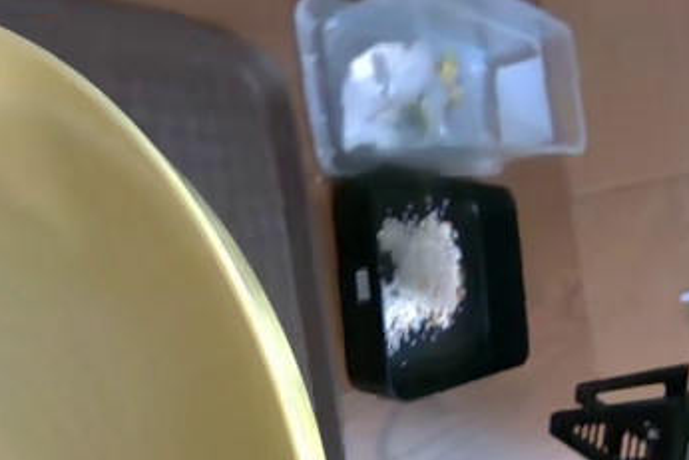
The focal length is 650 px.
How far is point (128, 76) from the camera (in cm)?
36.9
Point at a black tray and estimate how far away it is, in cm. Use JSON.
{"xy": [478, 347], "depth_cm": 68.3}
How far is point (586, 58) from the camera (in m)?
0.883
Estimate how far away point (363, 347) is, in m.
0.495
